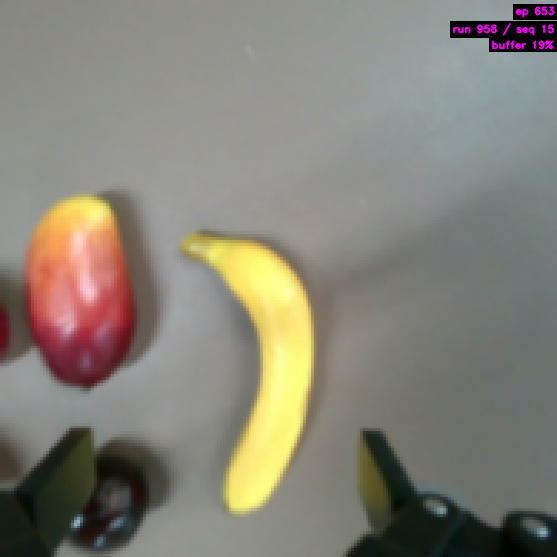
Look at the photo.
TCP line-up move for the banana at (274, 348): 2 cm right / 1 cm up
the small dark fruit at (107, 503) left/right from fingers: 8 cm left
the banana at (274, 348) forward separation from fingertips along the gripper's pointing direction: 12 cm
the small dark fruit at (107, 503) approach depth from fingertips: 11 cm
